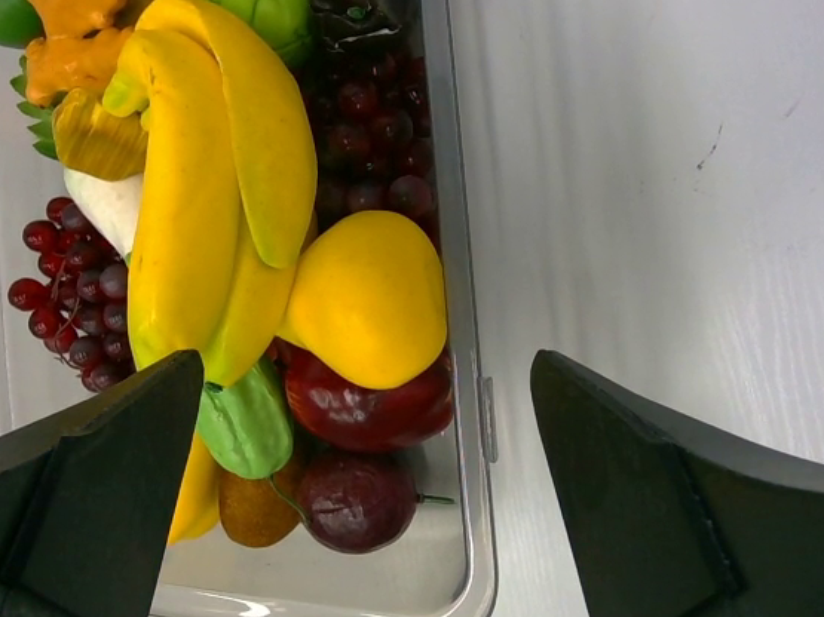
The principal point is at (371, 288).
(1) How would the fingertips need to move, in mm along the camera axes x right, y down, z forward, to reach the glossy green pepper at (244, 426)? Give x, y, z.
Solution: [-59, 47, 130]
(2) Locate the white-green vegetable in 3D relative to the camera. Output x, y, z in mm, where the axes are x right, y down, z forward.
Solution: [-142, -46, 314]
